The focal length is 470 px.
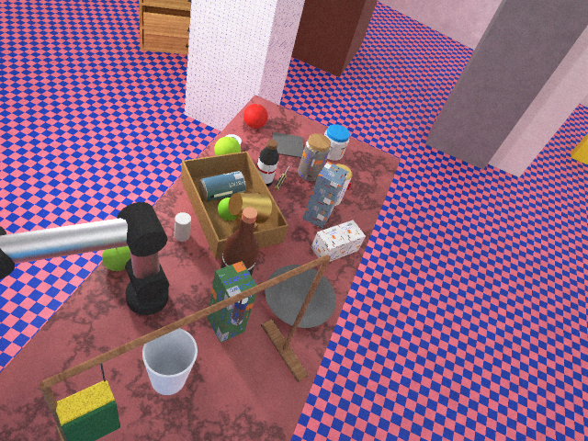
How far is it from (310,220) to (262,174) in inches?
7.94

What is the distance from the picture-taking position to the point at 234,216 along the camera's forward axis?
1.261m

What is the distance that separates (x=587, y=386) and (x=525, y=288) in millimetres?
511

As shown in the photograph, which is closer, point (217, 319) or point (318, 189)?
point (217, 319)

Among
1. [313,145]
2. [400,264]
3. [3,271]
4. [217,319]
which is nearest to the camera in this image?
[3,271]

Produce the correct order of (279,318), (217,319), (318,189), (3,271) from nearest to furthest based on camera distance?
(3,271) → (217,319) → (279,318) → (318,189)

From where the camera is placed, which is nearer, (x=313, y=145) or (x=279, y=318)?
(x=279, y=318)

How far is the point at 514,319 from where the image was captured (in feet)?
7.338

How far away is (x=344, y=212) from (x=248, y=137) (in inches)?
16.46

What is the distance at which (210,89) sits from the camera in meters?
2.468

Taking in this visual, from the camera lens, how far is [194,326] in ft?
3.591

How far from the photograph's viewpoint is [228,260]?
3.390ft

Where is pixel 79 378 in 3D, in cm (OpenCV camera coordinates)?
(-44.0, 32.3, 96.5)

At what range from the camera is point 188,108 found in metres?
2.614

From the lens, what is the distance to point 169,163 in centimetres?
238.9

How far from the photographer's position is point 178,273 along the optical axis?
1177 mm

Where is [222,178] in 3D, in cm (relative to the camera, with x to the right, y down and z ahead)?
(-20.0, -11.7, 132.2)

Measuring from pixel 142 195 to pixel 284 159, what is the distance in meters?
0.960

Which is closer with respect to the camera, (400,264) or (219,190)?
(219,190)

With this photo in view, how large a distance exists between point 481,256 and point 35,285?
2082 millimetres

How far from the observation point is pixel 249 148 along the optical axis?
154.0cm

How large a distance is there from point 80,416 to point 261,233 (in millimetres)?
664

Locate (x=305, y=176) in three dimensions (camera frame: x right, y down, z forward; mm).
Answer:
(36, -138, 1485)
